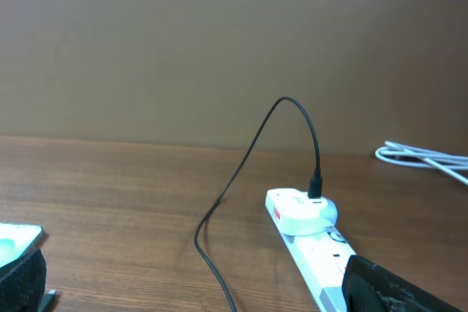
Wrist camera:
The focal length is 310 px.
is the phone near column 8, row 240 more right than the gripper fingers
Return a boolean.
false
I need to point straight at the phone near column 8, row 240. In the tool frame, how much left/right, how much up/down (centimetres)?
left 22.0 cm, then down 16.9 cm
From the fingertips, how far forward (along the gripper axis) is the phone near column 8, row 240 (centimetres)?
21.3 cm
